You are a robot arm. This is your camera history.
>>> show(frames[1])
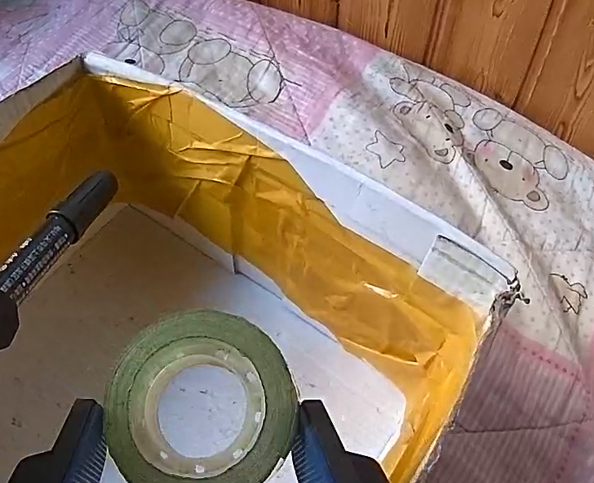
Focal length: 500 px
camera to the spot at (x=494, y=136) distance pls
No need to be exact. Estimated at 39 cm.
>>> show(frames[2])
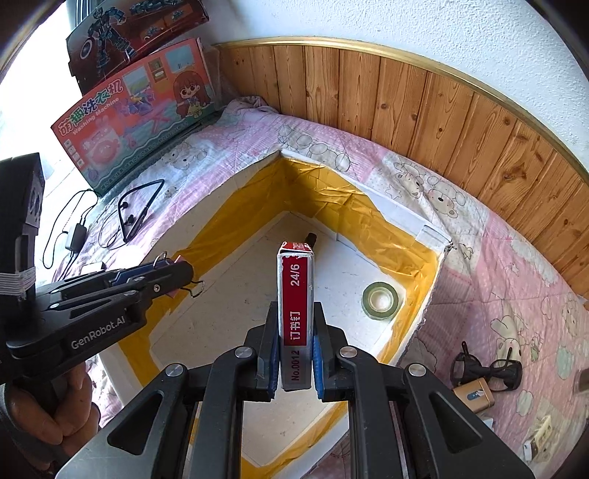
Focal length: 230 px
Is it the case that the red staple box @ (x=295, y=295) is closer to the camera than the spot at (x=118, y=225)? yes
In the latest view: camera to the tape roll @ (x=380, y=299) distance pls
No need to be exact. The depth is 27 cm.
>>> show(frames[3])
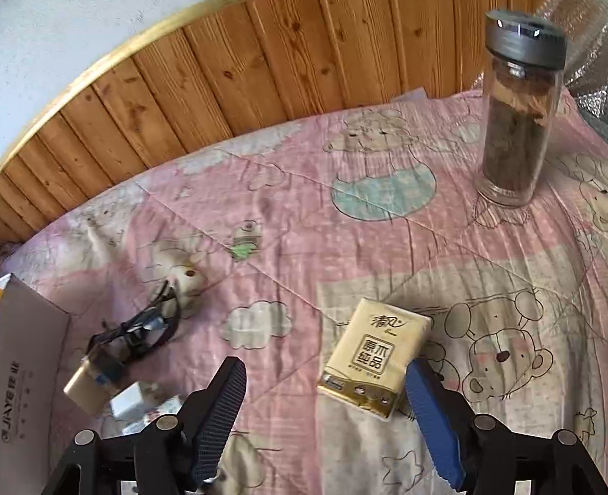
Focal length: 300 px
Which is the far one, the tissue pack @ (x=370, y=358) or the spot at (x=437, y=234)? The spot at (x=437, y=234) is the farther one.
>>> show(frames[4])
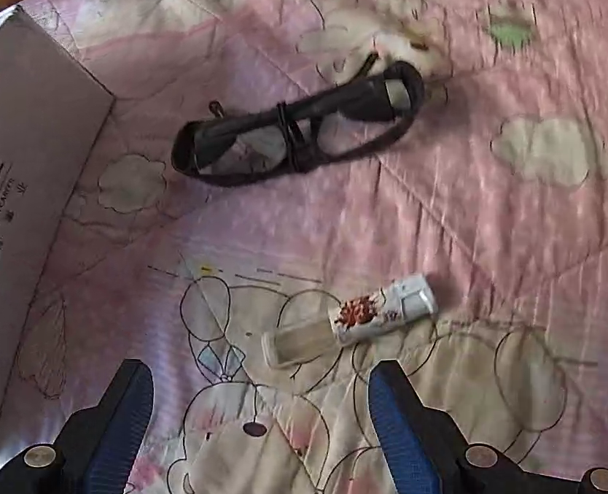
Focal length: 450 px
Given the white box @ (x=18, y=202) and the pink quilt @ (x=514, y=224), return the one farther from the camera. The white box.
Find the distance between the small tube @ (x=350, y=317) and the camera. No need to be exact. Estimated at 19 cm.
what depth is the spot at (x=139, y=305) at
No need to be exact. The camera is 24 cm from the spot at (x=139, y=305).
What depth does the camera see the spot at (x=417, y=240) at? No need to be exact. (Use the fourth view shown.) The camera is 20 cm from the spot at (x=417, y=240).
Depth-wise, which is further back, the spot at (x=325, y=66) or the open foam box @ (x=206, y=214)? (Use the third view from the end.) The spot at (x=325, y=66).
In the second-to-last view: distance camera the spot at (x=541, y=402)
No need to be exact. Approximately 14 cm.
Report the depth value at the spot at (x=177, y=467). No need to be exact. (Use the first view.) It's 10 cm away.
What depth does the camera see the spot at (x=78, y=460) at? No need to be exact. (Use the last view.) Maybe 7 cm.
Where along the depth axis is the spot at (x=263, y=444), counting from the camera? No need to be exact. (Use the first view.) Looks like 11 cm.
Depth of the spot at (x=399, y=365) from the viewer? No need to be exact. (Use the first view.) About 25 cm from the camera.
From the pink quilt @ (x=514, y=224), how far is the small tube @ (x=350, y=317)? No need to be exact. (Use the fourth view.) Approximately 9 cm.
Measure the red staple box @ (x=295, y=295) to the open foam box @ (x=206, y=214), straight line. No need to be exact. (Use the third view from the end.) My estimate is 19 cm.
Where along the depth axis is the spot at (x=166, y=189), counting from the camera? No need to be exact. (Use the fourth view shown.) The spot at (x=166, y=189) sits about 26 cm away.
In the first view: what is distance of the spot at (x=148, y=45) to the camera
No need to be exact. Its depth is about 43 cm.
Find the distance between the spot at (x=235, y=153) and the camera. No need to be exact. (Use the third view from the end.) Maybe 46 cm.
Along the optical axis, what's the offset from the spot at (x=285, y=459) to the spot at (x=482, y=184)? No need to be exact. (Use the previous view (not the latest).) About 8 cm further away.
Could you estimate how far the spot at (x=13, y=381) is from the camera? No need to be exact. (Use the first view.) It's 24 cm away.
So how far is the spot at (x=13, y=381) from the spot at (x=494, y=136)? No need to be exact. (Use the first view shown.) Approximately 39 cm.
